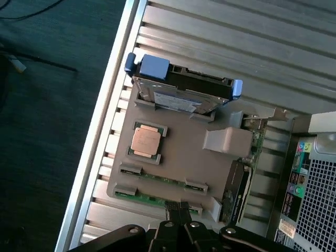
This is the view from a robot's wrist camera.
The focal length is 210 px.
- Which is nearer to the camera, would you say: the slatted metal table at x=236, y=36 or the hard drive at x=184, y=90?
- the hard drive
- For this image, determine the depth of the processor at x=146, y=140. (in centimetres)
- 33.8 cm
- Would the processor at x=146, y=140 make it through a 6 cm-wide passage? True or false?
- true
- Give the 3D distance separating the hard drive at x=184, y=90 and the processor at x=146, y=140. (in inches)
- 6.0 in
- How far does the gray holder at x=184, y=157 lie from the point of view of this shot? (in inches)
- 13.9 in
